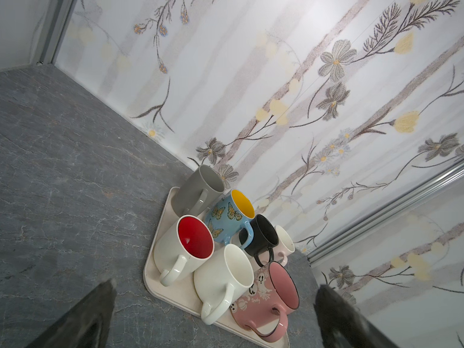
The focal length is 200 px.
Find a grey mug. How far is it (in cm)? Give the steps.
Position in the image: (200, 191)
Edge pixels: (176, 214), (217, 173)
Apparent span = sqrt((217 - 176)**2 + (214 - 173)**2) = 58 px
Actual span ~ 13.4 cm
Depth = focal length * actual span / apparent span = 200 * 13.4 / 58 = 46.2 cm
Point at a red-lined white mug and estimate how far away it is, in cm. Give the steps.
Position in the image: (174, 267)
Edge pixels: (165, 233), (196, 269)
Apparent span = sqrt((196 - 165)**2 + (269 - 233)**2) = 48 px
Actual span ~ 7.6 cm
Depth = focal length * actual span / apparent span = 200 * 7.6 / 48 = 31.7 cm
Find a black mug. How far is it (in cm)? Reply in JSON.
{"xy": [265, 241], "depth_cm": 50.0}
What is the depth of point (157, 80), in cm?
58.0
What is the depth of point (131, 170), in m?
0.473
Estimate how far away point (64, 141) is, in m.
0.393
